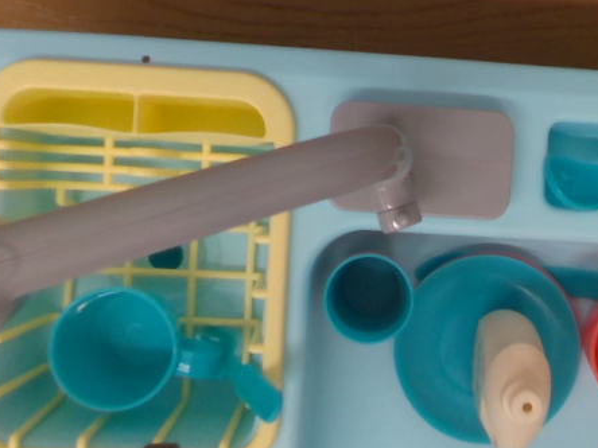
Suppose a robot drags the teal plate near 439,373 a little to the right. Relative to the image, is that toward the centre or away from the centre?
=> away from the centre
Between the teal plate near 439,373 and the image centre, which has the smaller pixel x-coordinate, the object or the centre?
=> the centre
